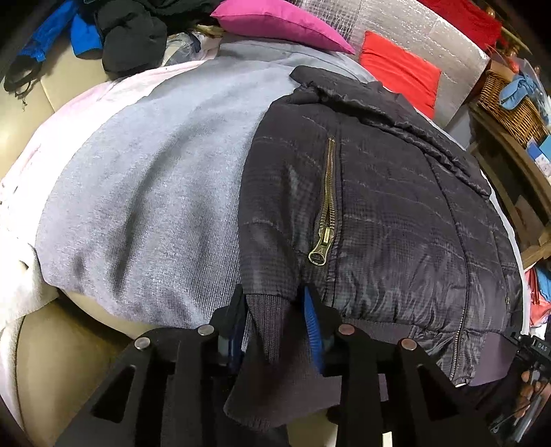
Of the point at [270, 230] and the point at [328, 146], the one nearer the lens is the point at [270, 230].
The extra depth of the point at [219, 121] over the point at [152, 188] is 6 centimetres.
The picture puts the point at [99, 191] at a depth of 14 centimetres.
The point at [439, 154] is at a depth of 27 centimetres.
